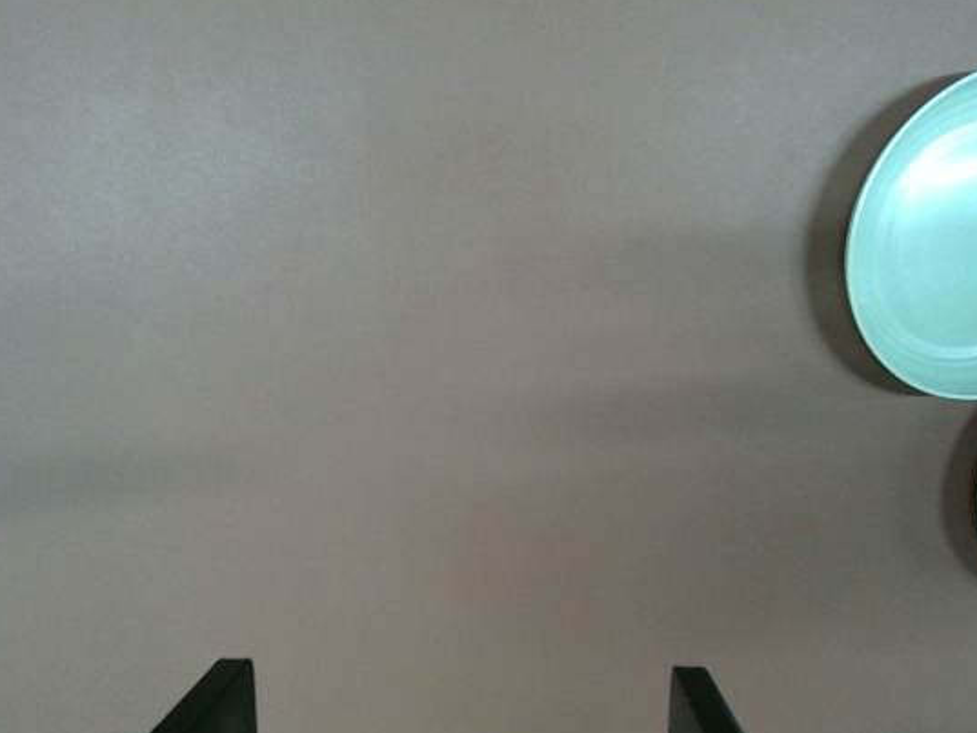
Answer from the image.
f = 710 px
the mint-green plate located at (965, 244) side relative to gripper (left/right) = right
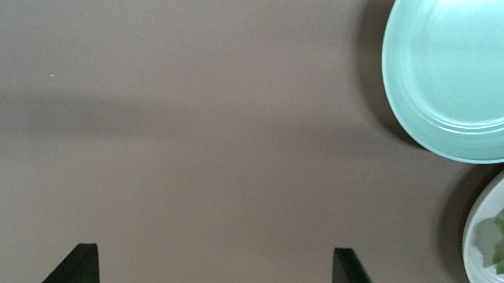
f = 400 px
the mint-green plate located at (474, 52) side relative to gripper (left/right) = right
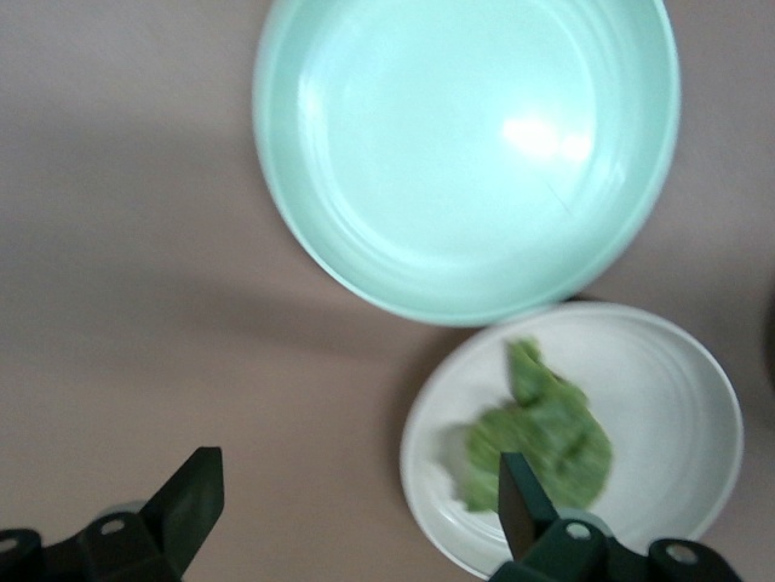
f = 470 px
the mint-green plate located at (466, 154) side relative to gripper (left/right) = right
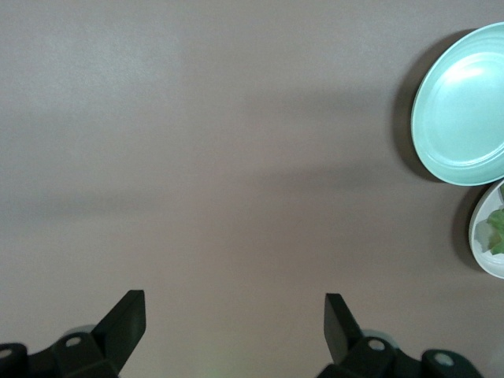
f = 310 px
the mint-green plate located at (457, 116) side relative to gripper (left/right) = right
